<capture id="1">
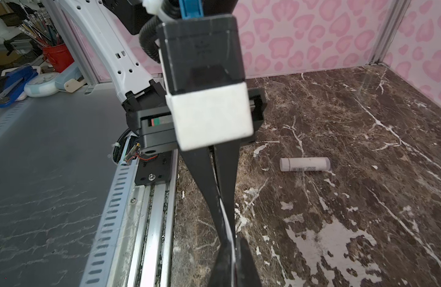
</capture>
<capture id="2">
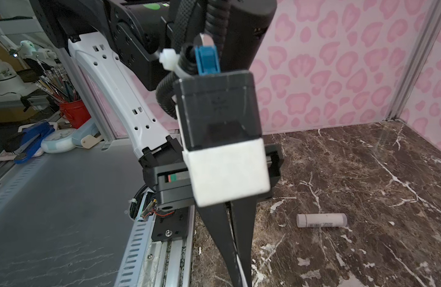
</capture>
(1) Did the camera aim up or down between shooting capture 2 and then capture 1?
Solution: down
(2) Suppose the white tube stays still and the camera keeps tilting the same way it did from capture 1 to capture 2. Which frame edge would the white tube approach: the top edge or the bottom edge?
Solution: the bottom edge
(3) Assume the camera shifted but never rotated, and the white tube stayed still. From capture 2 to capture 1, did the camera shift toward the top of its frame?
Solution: no
